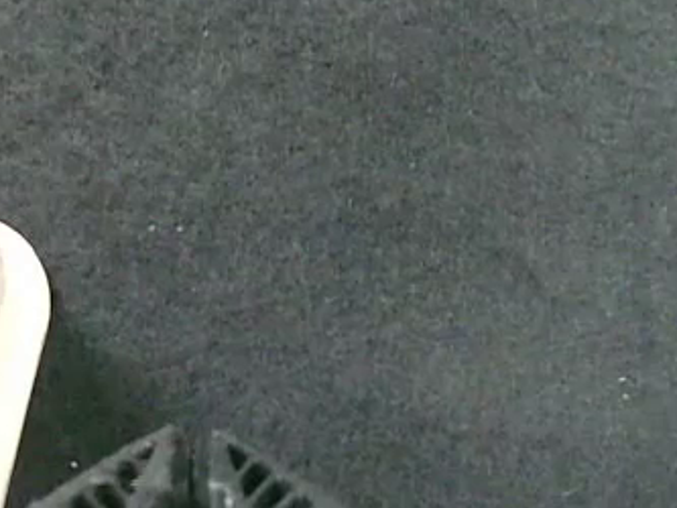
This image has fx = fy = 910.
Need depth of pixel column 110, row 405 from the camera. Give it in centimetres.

~15.7 centimetres

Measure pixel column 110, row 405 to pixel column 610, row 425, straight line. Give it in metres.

~0.091 metres

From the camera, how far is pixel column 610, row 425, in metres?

~0.169 metres

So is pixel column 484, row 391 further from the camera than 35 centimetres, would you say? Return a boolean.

false

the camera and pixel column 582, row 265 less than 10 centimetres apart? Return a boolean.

false

